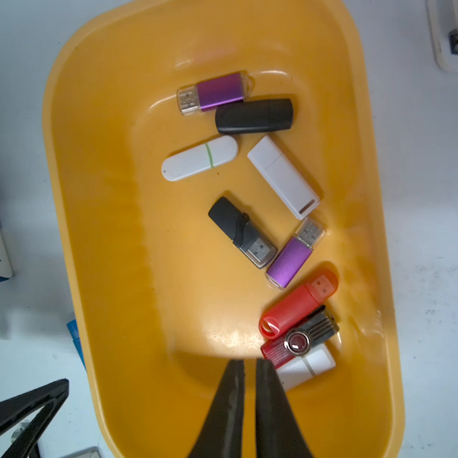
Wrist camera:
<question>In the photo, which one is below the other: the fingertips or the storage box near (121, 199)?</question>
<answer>the fingertips</answer>
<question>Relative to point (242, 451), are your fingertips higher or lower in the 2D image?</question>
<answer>higher</answer>
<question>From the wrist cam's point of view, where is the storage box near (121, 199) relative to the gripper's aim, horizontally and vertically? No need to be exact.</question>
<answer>3 inches to the left; 1 inch up</answer>
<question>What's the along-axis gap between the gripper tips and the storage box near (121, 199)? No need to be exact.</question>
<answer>about 4 inches</answer>
